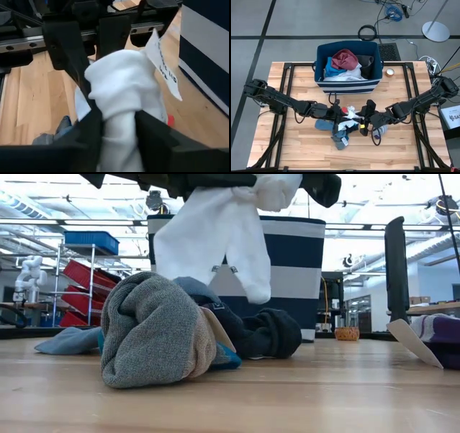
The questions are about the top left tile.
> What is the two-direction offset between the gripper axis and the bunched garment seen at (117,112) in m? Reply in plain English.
0.003m to the left and 0.010m up, roughly.
